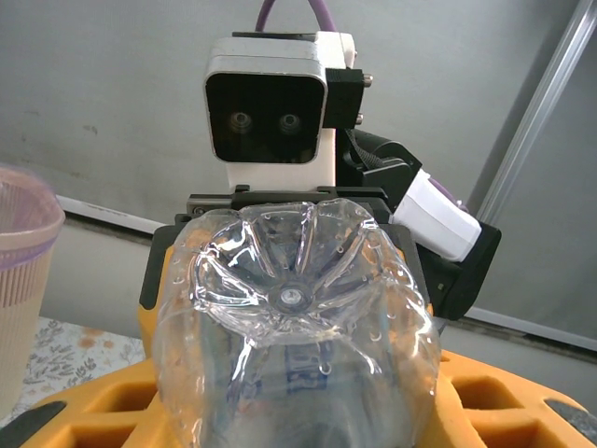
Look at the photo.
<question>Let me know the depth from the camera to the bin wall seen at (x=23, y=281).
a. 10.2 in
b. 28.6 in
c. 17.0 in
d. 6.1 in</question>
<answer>c</answer>
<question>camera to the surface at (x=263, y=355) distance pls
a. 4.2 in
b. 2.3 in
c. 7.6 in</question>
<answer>b</answer>
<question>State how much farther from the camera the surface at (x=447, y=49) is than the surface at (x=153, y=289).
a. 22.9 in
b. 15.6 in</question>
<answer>a</answer>
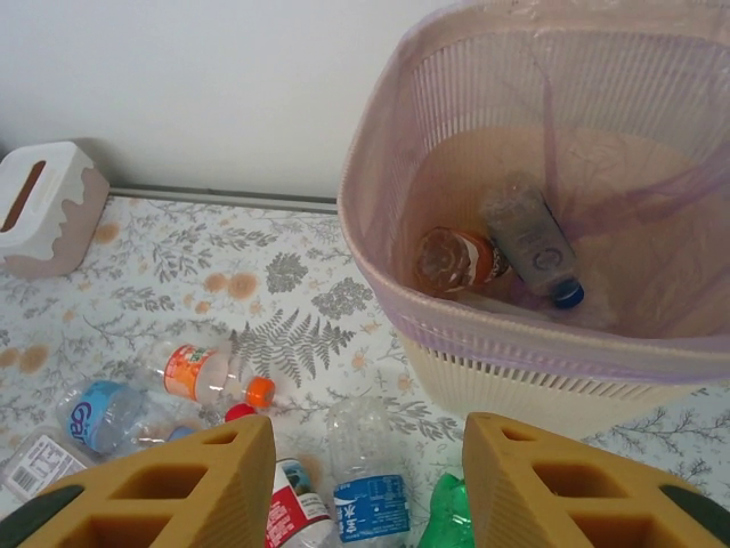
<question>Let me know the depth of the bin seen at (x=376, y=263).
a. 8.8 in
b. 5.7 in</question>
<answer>a</answer>
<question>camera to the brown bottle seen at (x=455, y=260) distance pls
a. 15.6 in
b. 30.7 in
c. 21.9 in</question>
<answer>a</answer>
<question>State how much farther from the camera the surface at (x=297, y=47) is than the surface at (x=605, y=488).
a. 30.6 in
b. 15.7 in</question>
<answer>b</answer>
